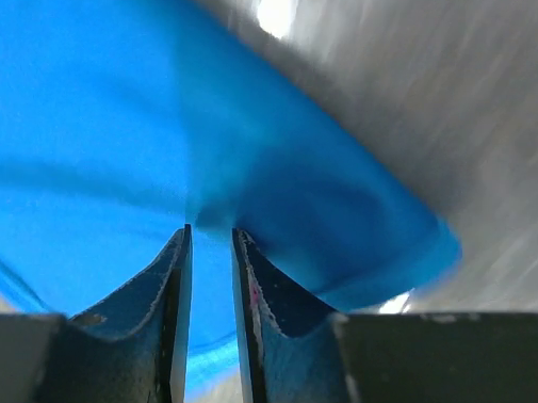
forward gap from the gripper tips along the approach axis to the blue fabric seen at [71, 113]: 3.6 cm
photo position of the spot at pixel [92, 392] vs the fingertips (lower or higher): lower
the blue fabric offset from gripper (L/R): 5.1 cm to the left
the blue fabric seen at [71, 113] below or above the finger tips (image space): above
